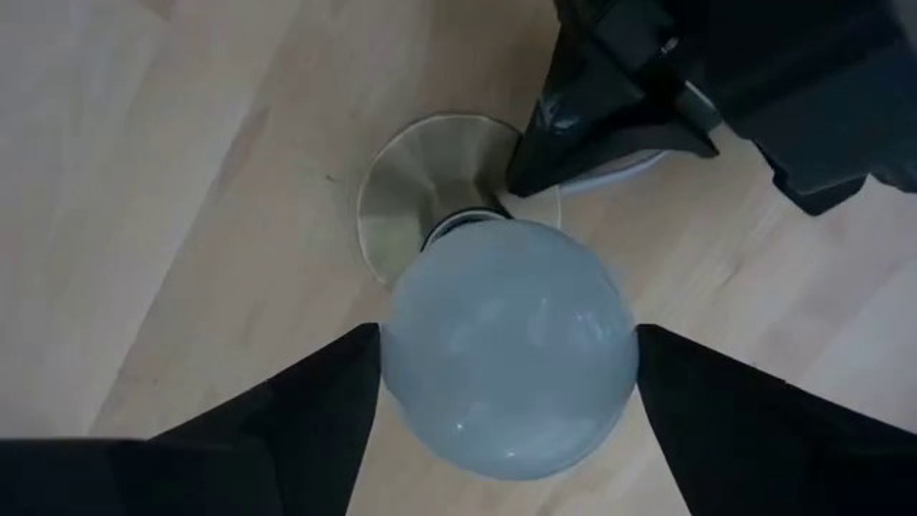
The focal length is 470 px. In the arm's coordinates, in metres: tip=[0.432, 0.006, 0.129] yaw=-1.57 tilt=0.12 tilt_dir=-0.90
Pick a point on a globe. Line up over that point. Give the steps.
Globe: at (509, 351)
Spot straight below the gripper: (506, 339)
Gap right in the image ≈ -0.002 m
Gap up in the image ≈ 0.003 m
Image right, in the arm's axes = (cos(yaw), sin(yaw)) = (cos(-1.57), sin(-1.57)) = (0.001, -1.000)
Image up, in the arm's axes = (-sin(yaw), cos(yaw)) = (1.000, 0.001)
Move = gap right × image right + gap up × image up = -0.002 × (0.001, -1.000) + 0.003 × (1.000, 0.001) = (0.003, 0.002) m
Goal = tip + move = (0.432, 0.006) + (0.003, 0.002) = (0.435, 0.008) m
Length of the move = √(0.003² + 0.002²) = 0.004 m
Lined up before the move (within 0.02 m)? 0.004 < 0.02, so yes
